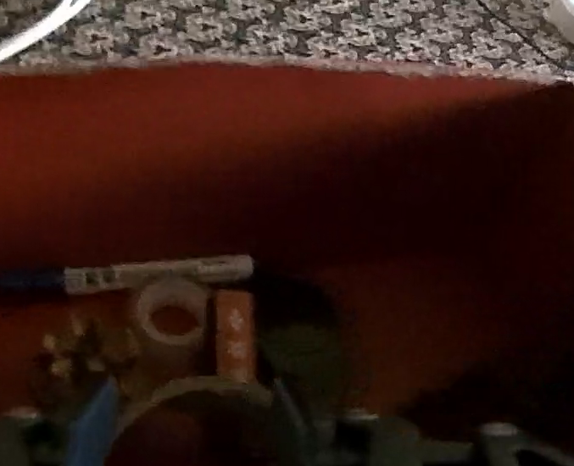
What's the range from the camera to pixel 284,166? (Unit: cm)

It's about 28.0cm away.

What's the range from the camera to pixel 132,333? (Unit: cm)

It's about 27.0cm away.

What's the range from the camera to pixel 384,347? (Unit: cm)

It's about 31.5cm away.

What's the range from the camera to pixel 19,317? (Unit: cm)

It's about 27.5cm away.

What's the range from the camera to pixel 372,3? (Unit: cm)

It's about 56.6cm away.

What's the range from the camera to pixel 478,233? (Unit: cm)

It's about 35.8cm away.

